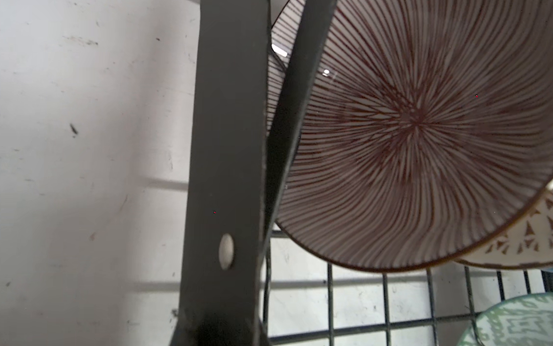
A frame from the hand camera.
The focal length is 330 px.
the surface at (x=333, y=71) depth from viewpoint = 15.4 cm.
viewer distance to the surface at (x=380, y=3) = 13.8 cm.
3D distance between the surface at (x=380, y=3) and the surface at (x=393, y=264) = 9.4 cm.
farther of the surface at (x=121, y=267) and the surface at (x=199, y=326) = The surface at (x=121, y=267).
